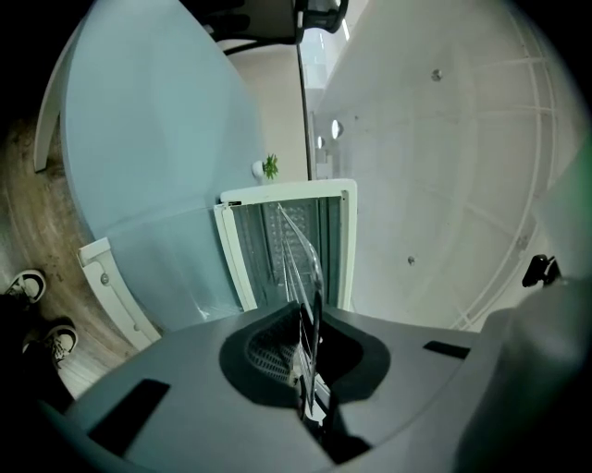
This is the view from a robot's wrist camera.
The surface at [359, 278] or the surface at [419, 210], which one's closer? The surface at [419, 210].
Is distance camera to the surface at [185, 186] smaller than 0.3 m? Yes.
How far is the surface at [413, 309] from where the picture was taken? Approximately 2.59 m.
For this image, is the camera closer to the surface at [392, 242] or not, when compared with the surface at [409, 126]? No.
What's the range from the camera to the surface at [402, 272]? Approximately 3.03 m.
